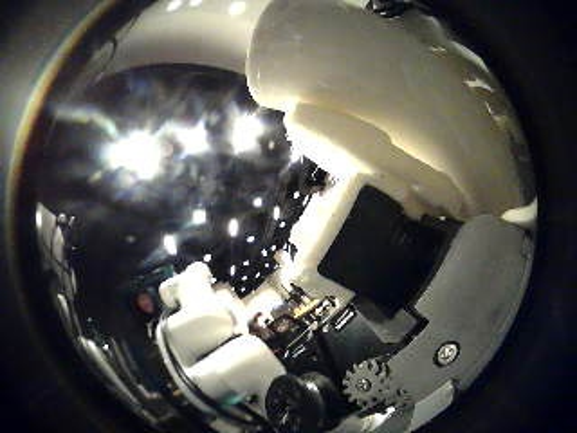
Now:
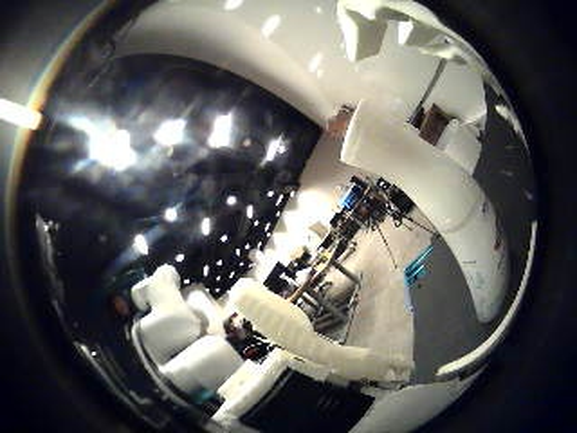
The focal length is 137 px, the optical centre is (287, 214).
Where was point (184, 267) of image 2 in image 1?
[212, 267]
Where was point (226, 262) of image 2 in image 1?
[252, 262]
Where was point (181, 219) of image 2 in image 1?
[208, 220]
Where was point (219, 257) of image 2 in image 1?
[246, 257]
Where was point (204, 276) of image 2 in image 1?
[231, 276]
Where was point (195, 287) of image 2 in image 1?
[222, 286]
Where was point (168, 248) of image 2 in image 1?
[196, 248]
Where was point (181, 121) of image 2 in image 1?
[205, 127]
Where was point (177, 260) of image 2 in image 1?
[205, 260]
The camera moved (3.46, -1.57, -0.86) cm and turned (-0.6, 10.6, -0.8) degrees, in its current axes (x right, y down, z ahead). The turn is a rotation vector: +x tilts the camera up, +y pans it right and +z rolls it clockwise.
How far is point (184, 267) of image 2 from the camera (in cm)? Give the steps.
In image 1: (212, 267)
Lens distortion: too large to triangulate
Depth by eye ≈ 446.0 cm
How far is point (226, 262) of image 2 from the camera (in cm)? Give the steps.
In image 1: (252, 262)
Lens distortion: small
Corrected for the turn = (252, 262) rotated by (0.6, -10.6, 0.8) degrees = (223, 263)
Shift in x = 223 - 226 = -3 px, too small to triangulate
Depth by eye ≈ 649.8 cm
